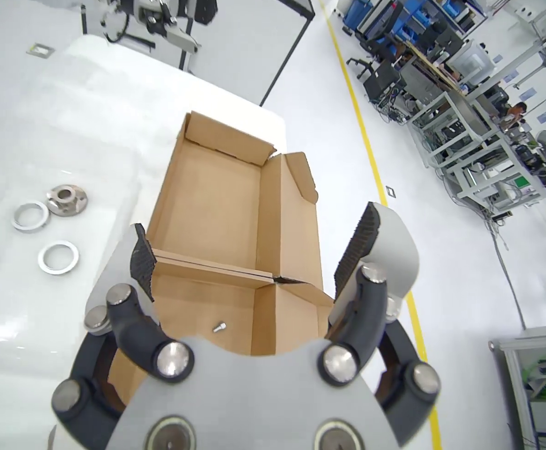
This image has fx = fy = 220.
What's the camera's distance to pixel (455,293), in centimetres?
217cm.
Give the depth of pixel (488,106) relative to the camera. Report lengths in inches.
131in.
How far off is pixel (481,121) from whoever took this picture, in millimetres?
3049mm.
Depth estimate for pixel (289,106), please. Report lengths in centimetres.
213cm.
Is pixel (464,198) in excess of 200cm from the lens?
Yes.
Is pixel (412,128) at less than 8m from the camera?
Yes.
